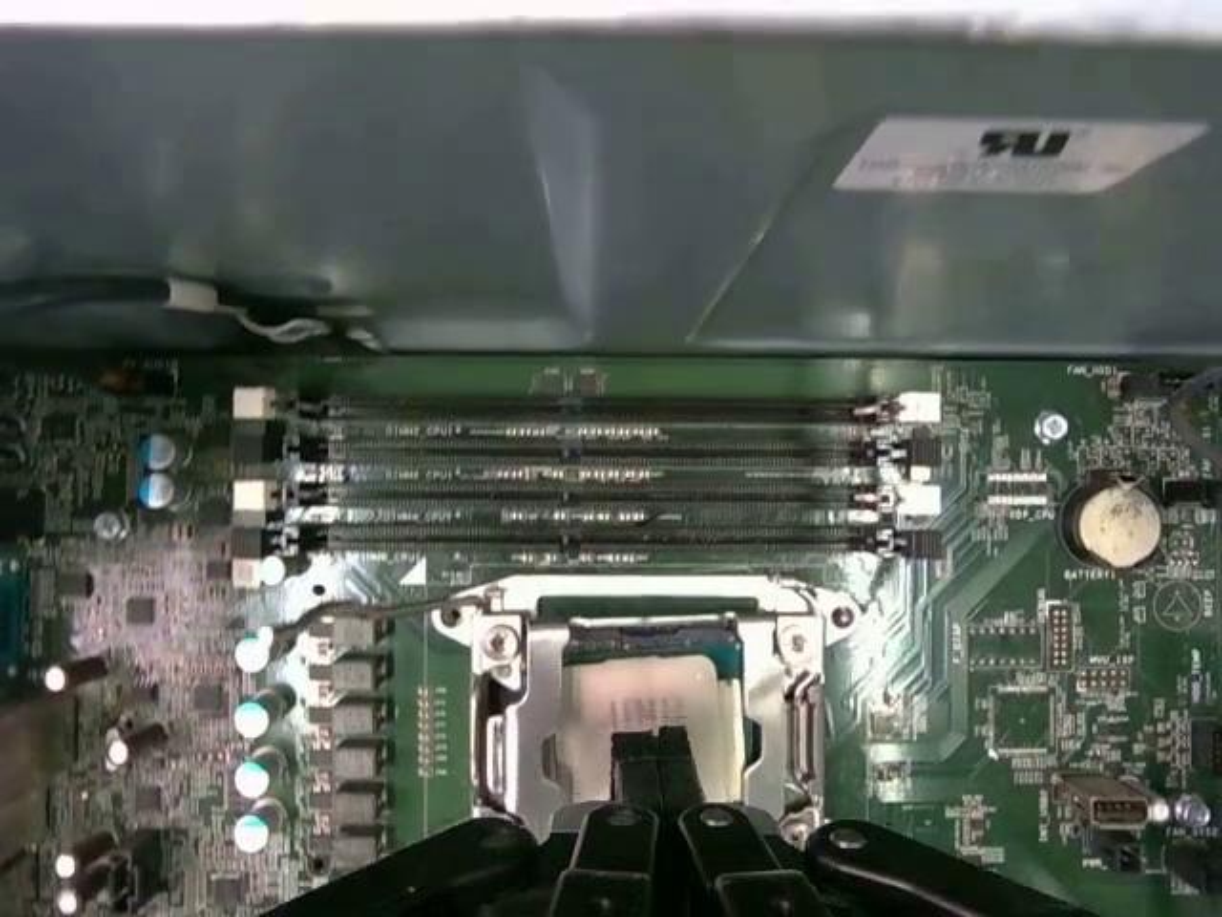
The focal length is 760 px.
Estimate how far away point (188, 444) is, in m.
0.181
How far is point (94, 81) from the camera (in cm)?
6.8
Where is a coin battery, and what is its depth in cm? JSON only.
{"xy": [1110, 520], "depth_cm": 17.9}
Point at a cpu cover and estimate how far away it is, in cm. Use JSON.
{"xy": [799, 709], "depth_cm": 17.8}
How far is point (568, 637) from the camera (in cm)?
17.3
